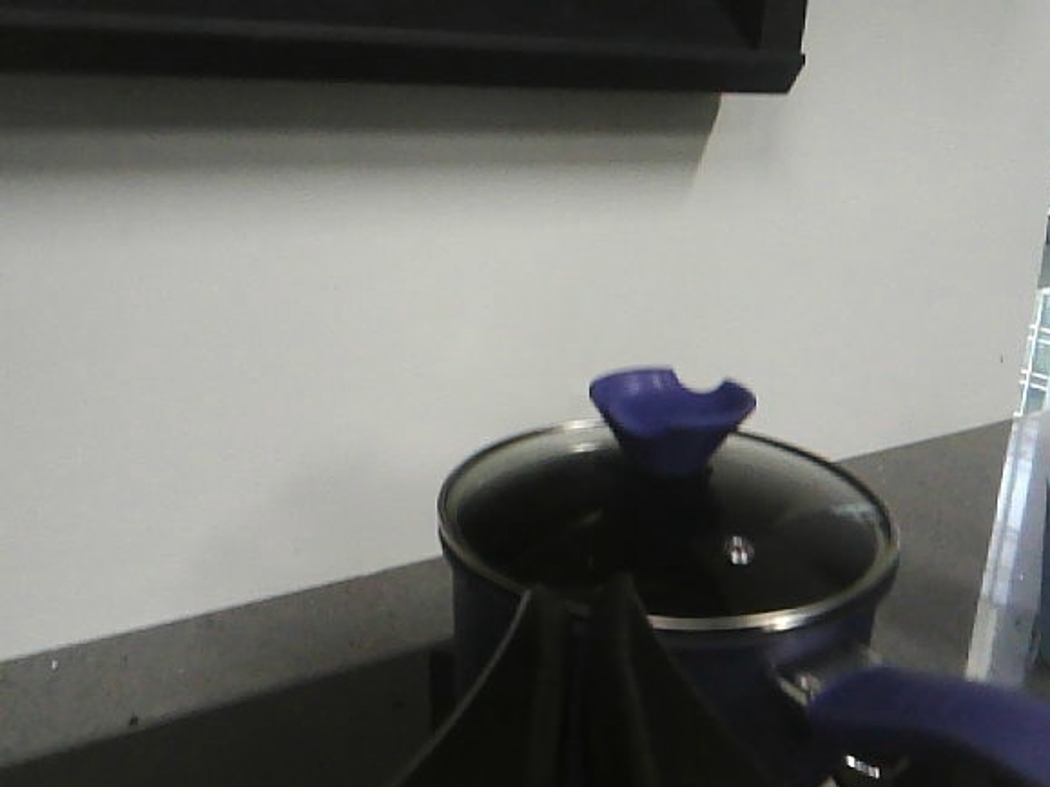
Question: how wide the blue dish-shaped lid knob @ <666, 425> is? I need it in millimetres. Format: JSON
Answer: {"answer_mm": 47}

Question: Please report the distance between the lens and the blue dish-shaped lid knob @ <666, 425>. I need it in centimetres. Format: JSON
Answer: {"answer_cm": 31.1}

